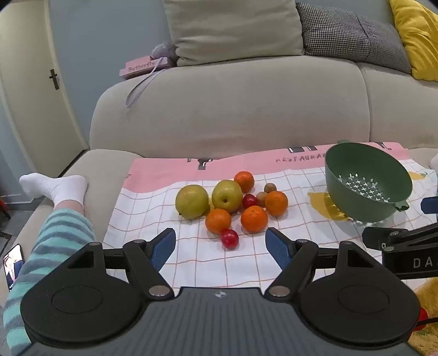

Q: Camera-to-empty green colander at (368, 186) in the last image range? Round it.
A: It's roughly 0.38 m from the lens.
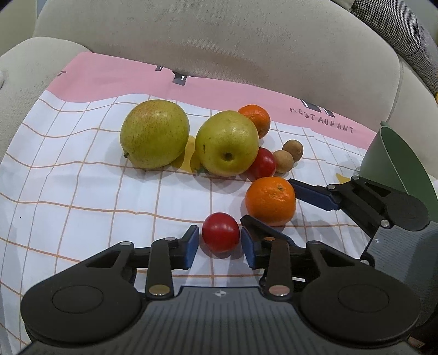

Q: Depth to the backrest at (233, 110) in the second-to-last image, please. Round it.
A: Estimated at 0.55 m.
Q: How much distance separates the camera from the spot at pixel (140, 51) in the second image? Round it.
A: Somewhere near 0.31 m.
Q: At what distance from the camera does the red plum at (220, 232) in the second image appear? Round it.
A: 0.14 m, roughly.
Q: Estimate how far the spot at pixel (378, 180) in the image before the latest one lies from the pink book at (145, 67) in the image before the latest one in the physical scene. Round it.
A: Roughly 0.77 m in a straight line.
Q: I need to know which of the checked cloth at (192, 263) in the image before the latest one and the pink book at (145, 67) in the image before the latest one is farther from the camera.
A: The pink book is the more distant one.
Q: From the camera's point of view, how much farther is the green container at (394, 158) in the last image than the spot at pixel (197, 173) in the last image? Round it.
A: Just about 0.07 m.
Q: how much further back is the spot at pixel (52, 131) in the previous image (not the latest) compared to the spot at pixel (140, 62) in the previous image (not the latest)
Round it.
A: 0.55 m, approximately.
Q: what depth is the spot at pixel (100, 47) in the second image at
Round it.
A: About 0.29 m.
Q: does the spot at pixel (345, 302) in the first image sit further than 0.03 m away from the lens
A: Yes
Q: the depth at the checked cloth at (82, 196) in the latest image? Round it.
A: Roughly 0.16 m.
